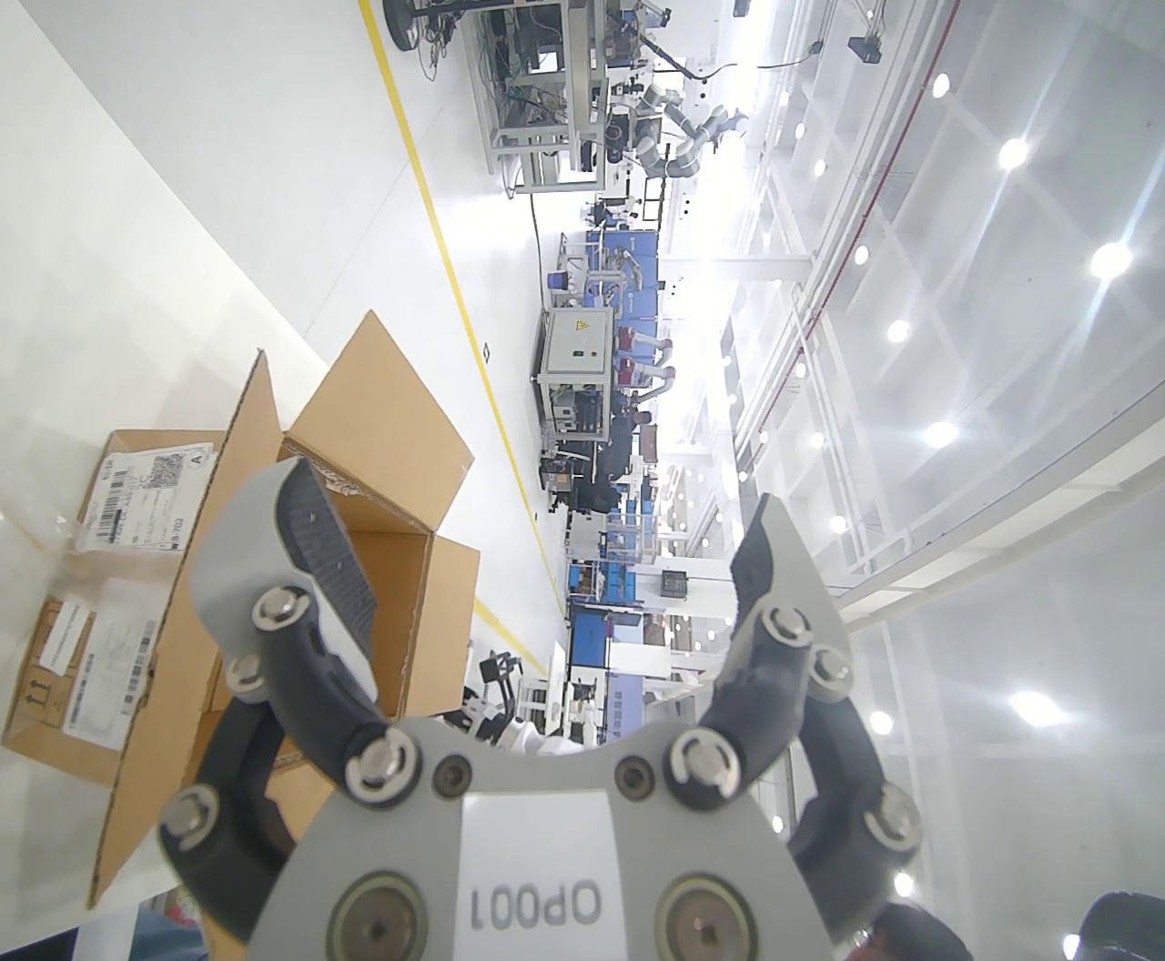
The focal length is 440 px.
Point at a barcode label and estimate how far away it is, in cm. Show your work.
Pixel: (106, 525)
Edge pixels: (103, 541), (125, 469)
Apparent span = √((125 − 103)² + (541 − 469)²) = 75 px
Actual span ≈ 5.8 cm
Depth = focal length × actual span ÷ apparent span = 440 × 5.8 ÷ 75 = 34.0 cm
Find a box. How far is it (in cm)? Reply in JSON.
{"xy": [394, 461], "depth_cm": 44.4}
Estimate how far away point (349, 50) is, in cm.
151.8
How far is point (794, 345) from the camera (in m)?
6.699
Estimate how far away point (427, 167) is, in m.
2.231
